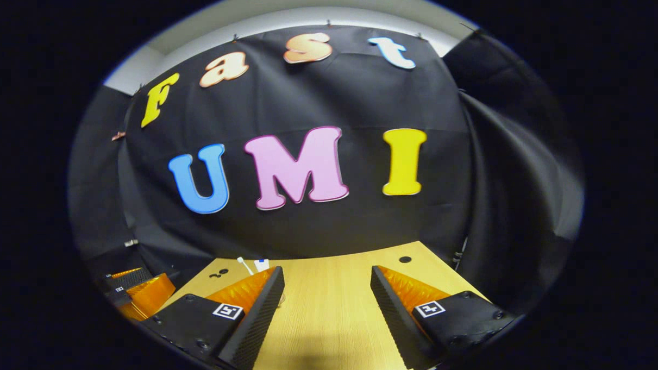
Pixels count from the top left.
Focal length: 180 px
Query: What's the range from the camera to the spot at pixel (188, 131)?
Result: 21.3 inches.
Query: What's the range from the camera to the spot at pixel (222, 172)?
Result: 23.7 inches.
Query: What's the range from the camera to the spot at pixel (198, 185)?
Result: 23.5 inches.
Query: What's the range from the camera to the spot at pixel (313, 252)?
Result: 29.9 inches.
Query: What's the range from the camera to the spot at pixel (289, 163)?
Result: 24.3 inches.
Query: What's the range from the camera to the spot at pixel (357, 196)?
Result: 26.8 inches.
